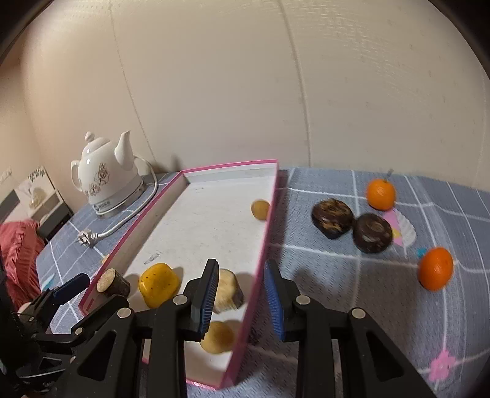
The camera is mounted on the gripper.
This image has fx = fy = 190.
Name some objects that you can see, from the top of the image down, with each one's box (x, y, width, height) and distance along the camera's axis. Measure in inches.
white electric kettle: [71, 131, 87, 115], 12.1 in
white box with pink edge: [79, 160, 199, 229], 10.0 in
orange fruit: [366, 179, 30, 32], 6.9 in
dark brown mushroom: [311, 198, 43, 41], 6.8 in
brown potato: [251, 199, 19, 22], 8.6 in
dark brown mushroom: [353, 213, 40, 40], 5.7 in
yellow bell pepper: [138, 263, 42, 45], 6.2 in
cut root vegetable piece: [213, 269, 31, 45], 5.1 in

